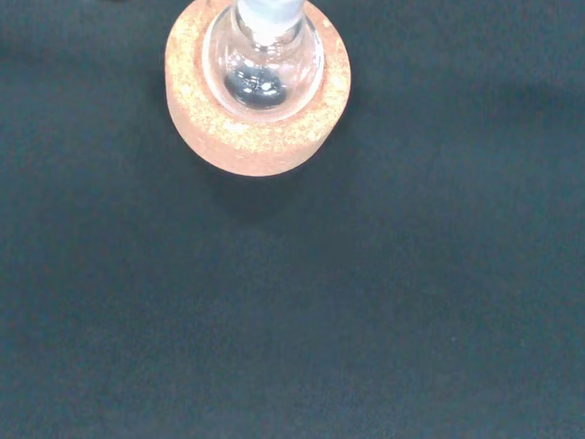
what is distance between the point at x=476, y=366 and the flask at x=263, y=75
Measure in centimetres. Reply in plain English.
Straight-line distance, the point at x=476, y=366 to the flask at x=263, y=75: 15.8 centimeters.
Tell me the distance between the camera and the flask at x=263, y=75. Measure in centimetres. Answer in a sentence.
The distance from the camera to the flask at x=263, y=75 is 22.7 centimeters.
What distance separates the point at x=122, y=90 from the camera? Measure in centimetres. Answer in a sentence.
The image puts the point at x=122, y=90 at a depth of 25.6 centimeters.
